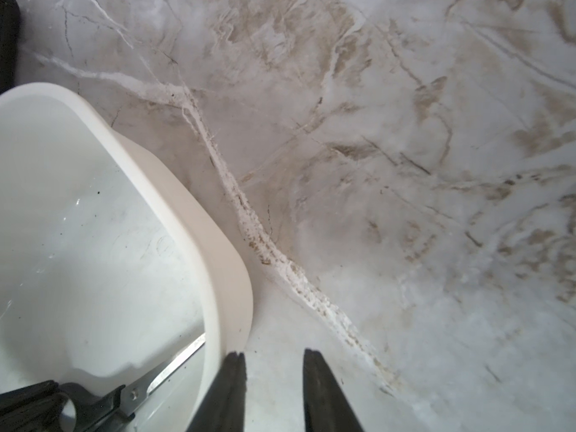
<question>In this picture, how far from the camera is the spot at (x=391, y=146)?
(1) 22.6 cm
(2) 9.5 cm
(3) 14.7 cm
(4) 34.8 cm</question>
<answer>3</answer>
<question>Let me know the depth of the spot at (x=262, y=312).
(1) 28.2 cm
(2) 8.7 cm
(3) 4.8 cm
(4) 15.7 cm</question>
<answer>4</answer>
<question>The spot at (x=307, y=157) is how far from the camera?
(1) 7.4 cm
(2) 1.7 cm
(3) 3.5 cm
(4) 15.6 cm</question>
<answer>4</answer>
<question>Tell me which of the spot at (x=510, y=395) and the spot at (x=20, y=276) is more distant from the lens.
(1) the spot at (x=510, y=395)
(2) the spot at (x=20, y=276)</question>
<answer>2</answer>
